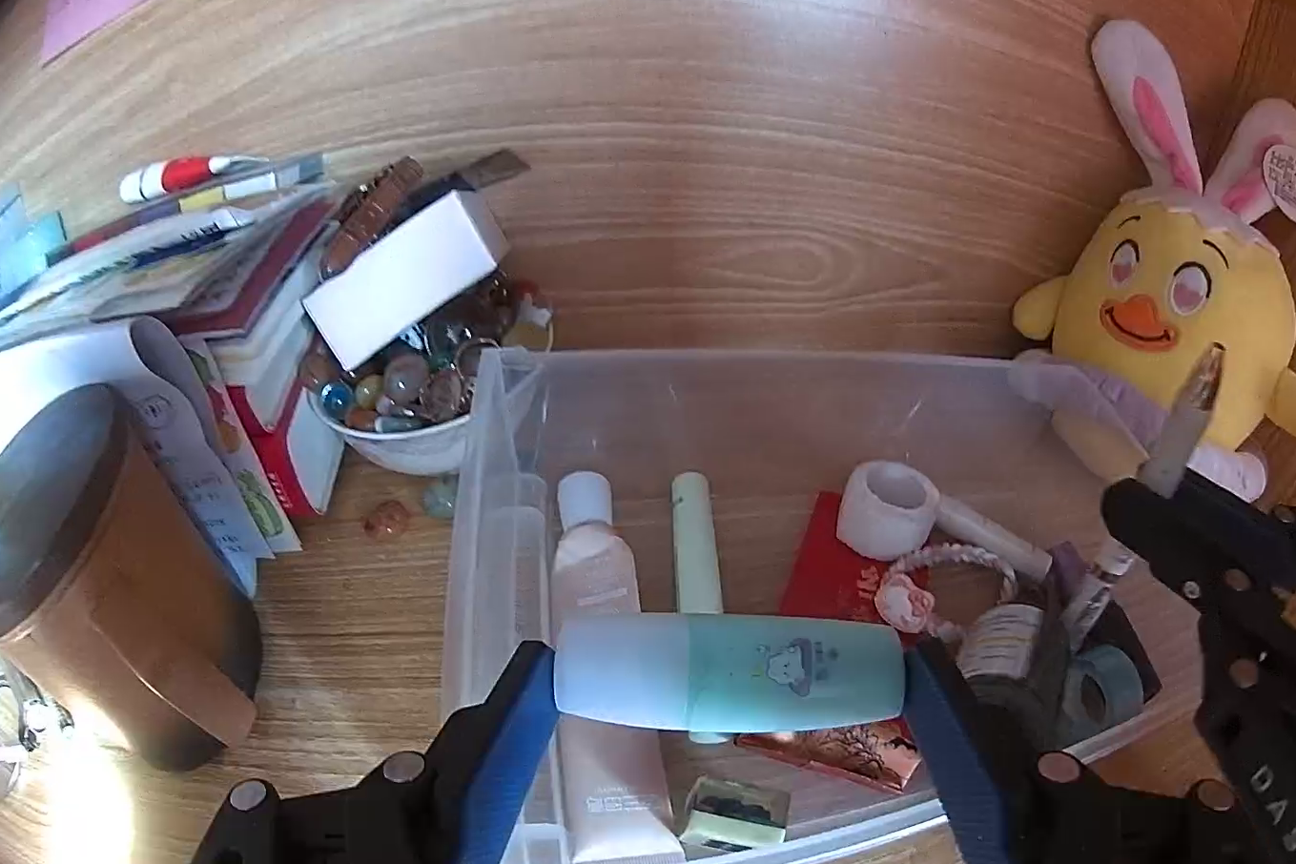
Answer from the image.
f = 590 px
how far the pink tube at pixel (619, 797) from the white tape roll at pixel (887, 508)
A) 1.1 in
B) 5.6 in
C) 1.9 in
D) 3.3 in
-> B
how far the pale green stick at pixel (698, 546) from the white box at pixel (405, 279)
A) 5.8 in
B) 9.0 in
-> A
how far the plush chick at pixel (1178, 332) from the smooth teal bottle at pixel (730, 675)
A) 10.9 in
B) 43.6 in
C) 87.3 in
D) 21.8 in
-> A
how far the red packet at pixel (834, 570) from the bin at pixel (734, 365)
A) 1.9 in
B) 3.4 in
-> B
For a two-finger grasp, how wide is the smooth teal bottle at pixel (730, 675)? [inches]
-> 1.0 in
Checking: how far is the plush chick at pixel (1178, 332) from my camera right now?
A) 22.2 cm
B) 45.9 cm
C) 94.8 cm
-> A
